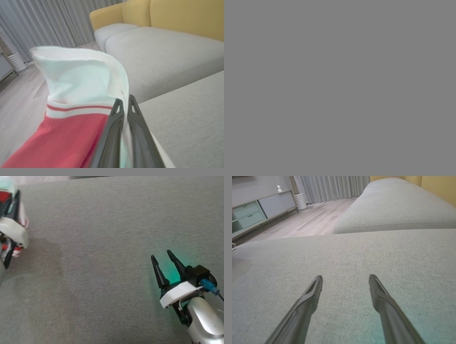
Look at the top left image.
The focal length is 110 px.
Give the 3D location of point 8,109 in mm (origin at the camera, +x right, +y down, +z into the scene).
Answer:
(-1166, 285, 1367)

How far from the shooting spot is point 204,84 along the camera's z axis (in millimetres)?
294

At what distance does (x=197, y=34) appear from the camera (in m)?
0.750

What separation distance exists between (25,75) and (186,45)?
2.623 meters

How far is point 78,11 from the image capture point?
9.824ft

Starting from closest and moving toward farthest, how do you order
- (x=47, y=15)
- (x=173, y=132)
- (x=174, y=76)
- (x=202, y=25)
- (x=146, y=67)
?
(x=173, y=132) → (x=174, y=76) → (x=146, y=67) → (x=202, y=25) → (x=47, y=15)

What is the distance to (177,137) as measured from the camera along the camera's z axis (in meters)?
0.197

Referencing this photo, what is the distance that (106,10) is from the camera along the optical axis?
2.340 meters

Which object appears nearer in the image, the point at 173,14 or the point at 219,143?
the point at 219,143

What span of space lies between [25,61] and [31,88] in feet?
7.199

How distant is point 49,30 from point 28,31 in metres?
0.473

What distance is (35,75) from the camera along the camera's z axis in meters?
2.105

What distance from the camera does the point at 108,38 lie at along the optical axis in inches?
53.17

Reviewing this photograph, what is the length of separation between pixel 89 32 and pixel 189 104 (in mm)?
3411

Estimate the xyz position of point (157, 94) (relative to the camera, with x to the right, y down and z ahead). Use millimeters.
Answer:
(192, 46, 461)

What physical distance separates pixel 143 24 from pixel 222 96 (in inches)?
60.52

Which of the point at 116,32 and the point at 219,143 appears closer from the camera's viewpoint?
the point at 219,143

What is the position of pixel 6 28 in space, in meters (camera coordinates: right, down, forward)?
(-2.505, -1.319, 2.926)

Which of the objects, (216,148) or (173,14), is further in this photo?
(173,14)

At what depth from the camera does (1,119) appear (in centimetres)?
123.1

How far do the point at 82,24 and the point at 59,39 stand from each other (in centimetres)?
72.1

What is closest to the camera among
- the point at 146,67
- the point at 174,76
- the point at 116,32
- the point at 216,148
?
the point at 216,148

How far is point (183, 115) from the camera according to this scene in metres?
0.231
